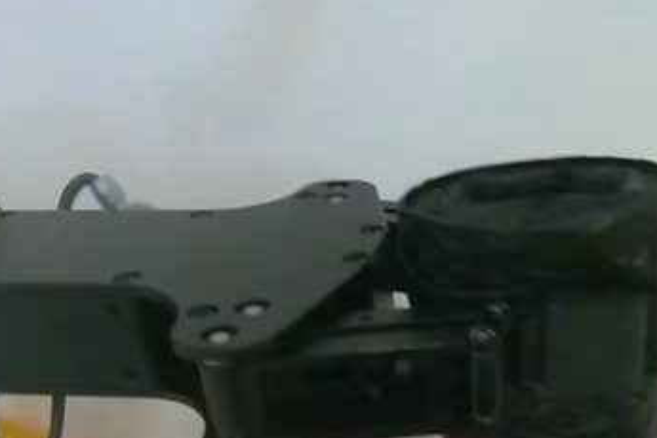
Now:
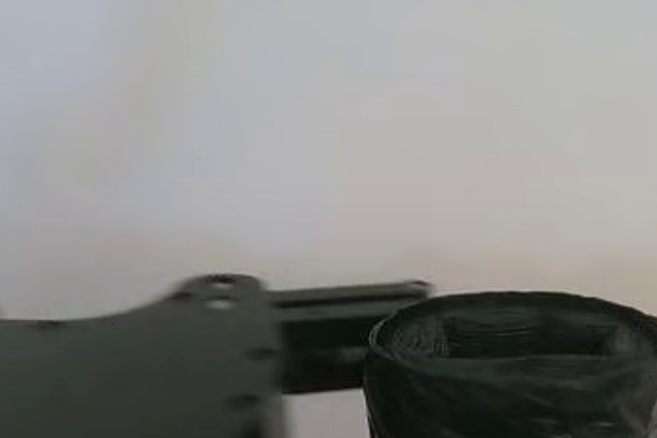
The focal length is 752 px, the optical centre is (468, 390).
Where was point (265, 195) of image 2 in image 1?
[378, 137]
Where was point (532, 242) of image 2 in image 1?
hidden
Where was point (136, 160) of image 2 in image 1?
[267, 112]
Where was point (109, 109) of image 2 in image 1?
[245, 67]
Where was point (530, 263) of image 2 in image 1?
hidden
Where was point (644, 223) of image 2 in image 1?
out of view
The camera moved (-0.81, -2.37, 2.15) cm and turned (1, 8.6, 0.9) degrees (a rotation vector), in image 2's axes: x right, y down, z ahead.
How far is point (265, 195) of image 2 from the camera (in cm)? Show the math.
Match in image 1: (378, 137)
Lens distortion: small
Corrected for the turn = (378, 137) rotated by (-1, -8.6, -0.9) degrees = (257, 147)
Disparity in y = 147 - 195 = -48 px
Pixels from centre = 147 - 390 = -243 px
Depth = (focal length × move down - pixels from centre × move ahead) / disparity = (752 × (-2.37) - (-243) × 2.15) / (-48) = (-1782.24 - (-522.45)) / (-48) = -1259.79 / (-48) = 26.2 cm
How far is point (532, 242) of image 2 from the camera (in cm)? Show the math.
Match in image 1: hidden, so can't triangulate
Depth ≈ 22.6 cm
